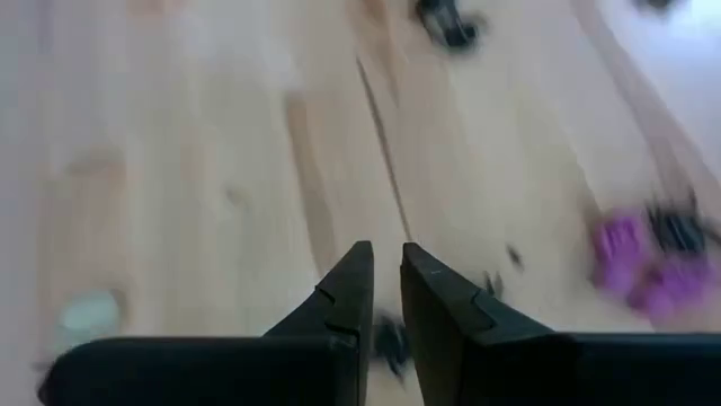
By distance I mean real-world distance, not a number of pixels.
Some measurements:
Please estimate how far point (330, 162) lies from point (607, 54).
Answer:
0.151 metres
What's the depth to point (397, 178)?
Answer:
0.175 metres
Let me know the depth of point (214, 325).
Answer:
0.162 metres
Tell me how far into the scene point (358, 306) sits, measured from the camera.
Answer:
0.068 metres
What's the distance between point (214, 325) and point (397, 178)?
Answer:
0.106 metres
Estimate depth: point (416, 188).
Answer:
0.172 metres
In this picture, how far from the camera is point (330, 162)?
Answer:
0.180 metres
